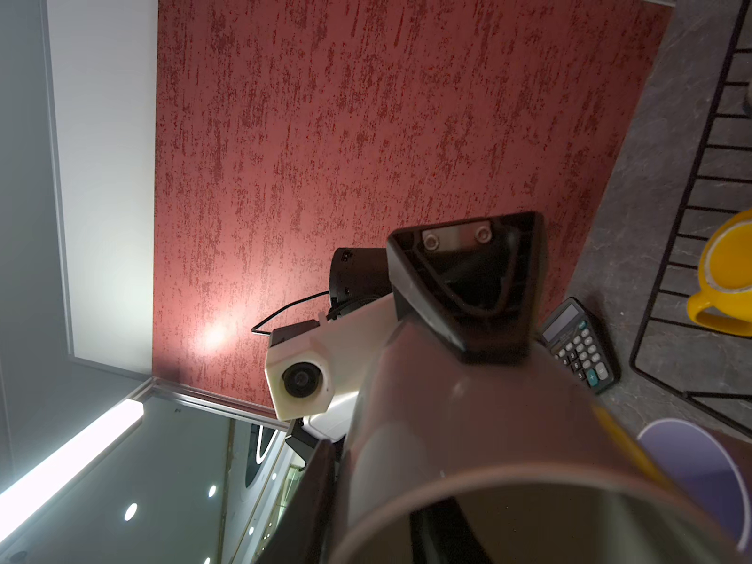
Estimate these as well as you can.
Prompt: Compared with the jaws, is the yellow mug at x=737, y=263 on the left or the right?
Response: Right, I think.

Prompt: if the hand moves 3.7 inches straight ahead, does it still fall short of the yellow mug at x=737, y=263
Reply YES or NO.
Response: YES

